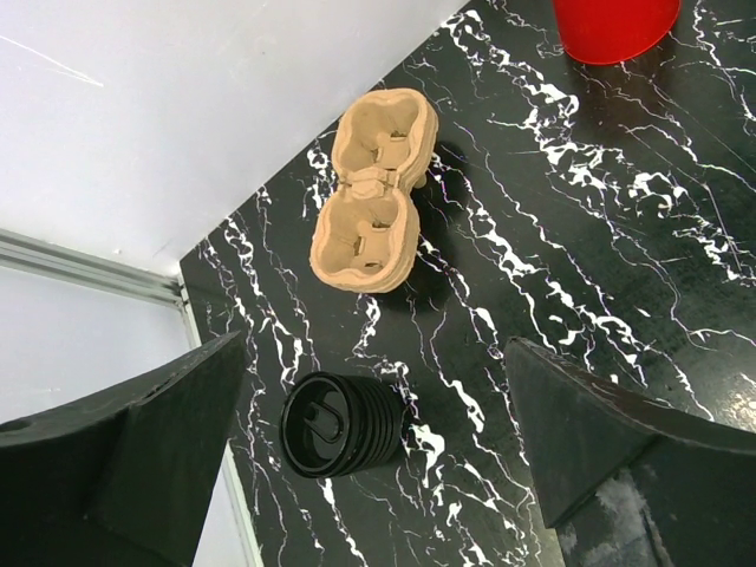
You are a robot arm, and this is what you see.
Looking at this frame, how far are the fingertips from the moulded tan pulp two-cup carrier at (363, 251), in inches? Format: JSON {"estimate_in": 13.8}
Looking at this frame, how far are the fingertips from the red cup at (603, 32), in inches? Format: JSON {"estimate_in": 16.4}
